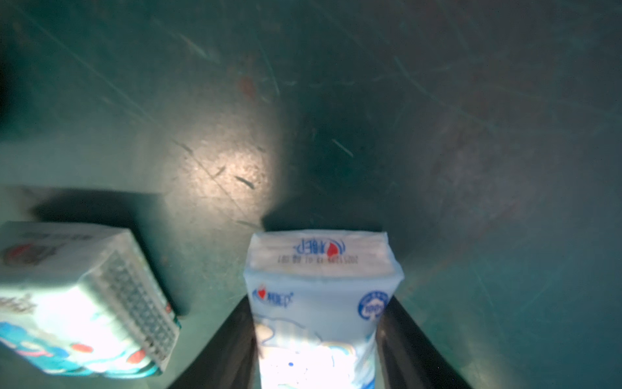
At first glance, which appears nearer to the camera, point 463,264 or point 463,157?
point 463,157

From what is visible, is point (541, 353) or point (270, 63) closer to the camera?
point (270, 63)

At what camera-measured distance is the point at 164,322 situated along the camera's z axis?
11.5 centimetres

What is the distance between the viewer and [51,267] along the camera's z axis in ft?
0.24

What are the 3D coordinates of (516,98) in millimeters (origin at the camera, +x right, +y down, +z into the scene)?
(62, -27, 65)

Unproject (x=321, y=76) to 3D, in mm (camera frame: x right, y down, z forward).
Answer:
(3, -32, 63)

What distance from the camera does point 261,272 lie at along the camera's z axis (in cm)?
7.4

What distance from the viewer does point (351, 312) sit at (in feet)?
0.25

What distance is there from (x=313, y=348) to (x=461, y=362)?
121 millimetres

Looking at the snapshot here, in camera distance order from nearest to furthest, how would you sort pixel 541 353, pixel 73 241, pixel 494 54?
pixel 494 54, pixel 73 241, pixel 541 353

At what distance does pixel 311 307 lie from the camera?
0.08 m

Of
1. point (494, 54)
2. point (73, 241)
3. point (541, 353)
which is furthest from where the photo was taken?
point (541, 353)

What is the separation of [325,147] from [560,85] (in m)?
0.07

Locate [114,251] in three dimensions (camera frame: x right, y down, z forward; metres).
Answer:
(-0.074, 0.020, 0.084)

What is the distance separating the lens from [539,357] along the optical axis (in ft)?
0.45

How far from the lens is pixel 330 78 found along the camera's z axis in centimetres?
6.3

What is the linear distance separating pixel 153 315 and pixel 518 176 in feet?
0.53

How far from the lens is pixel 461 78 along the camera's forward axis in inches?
2.46

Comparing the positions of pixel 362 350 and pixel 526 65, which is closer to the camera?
pixel 526 65

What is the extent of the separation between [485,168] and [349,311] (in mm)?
66

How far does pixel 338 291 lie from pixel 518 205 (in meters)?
0.07

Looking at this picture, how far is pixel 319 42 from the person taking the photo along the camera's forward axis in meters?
0.06

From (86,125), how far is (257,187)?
0.06 meters
